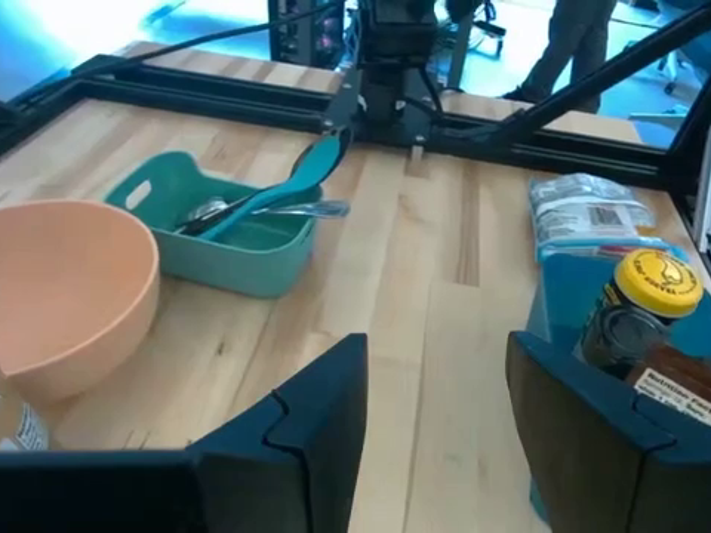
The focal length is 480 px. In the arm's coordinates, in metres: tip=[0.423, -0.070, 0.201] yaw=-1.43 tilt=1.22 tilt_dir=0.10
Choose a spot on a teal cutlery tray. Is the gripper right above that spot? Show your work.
Teal cutlery tray: pixel (252, 264)
Where the gripper would land: below the image
Error right in the image ~ -0.104 m
Error up in the image ~ 0.198 m
Image right, in the arm's axes = (cos(yaw), sin(yaw)) = (cos(-1.43), sin(-1.43)) = (0.140, -0.990)
Image up, in the arm's axes = (-sin(yaw), cos(yaw)) = (0.990, 0.140)
Move = error right * image right + error up * image up = -0.104 * (0.140, -0.990) + 0.198 * (0.990, 0.140) = (0.181, 0.131) m
Goal = tip + move = (0.423, -0.070) + (0.181, 0.131) = (0.604, 0.061) m
Distance to move = sqrt(0.181**2 + 0.131**2) = 0.223 m
Lined up (within 0.02 m)? 0.223 >= 0.02, so no
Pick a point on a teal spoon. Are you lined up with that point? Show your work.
Teal spoon: pixel (320, 157)
Where the gripper would land: below the image
Error right in the image ~ -0.066 m
Error up in the image ~ 0.287 m
Image right, in the arm's axes = (cos(yaw), sin(yaw)) = (cos(-1.43), sin(-1.43)) = (0.140, -0.990)
Image up, in the arm's axes = (-sin(yaw), cos(yaw)) = (0.990, 0.140)
Move = error right * image right + error up * image up = -0.066 * (0.140, -0.990) + 0.287 * (0.990, 0.140) = (0.275, 0.106) m
Goal = tip + move = (0.423, -0.070) + (0.275, 0.106) = (0.698, 0.036) m
Distance to move = sqrt(0.275**2 + 0.106**2) = 0.295 m
Lined up (within 0.02 m)? 0.295 >= 0.02, so no
